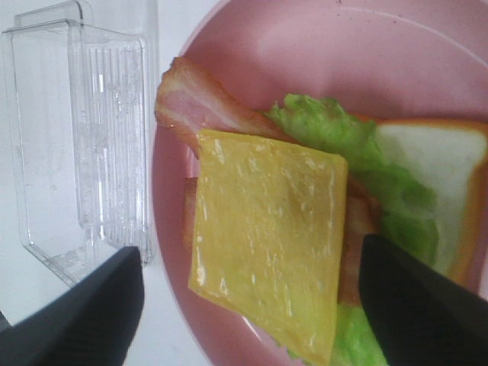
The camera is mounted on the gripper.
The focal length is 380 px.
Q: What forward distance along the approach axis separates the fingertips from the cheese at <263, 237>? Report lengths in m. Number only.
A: 0.041
